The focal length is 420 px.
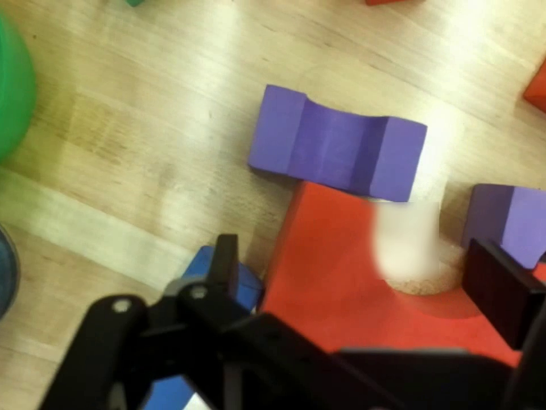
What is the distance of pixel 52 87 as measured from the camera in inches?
8.53

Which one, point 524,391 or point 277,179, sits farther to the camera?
point 277,179

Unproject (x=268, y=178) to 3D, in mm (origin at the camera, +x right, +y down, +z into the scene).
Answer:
(-2, -14, 225)

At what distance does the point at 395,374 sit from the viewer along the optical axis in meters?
0.087

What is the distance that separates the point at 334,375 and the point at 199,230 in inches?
6.25

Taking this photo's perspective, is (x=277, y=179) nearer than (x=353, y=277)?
No

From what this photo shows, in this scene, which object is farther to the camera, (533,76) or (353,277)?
(533,76)

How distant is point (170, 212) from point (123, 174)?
3.2 cm

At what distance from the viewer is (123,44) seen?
0.216 metres

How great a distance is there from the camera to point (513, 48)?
0.223 metres

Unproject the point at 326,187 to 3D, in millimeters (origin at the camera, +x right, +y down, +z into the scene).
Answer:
(24, -8, 189)

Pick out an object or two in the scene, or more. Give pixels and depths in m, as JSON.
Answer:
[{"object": "red arch", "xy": [323, 273], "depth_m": 0.192}, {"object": "green bowl", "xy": [13, 97], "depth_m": 0.181}]

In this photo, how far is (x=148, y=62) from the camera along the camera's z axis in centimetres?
21.7

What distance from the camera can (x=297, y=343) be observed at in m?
0.087

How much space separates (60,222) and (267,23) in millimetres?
151

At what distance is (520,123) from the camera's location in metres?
0.226

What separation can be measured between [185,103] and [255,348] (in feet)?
0.536

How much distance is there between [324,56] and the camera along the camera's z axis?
0.720ft
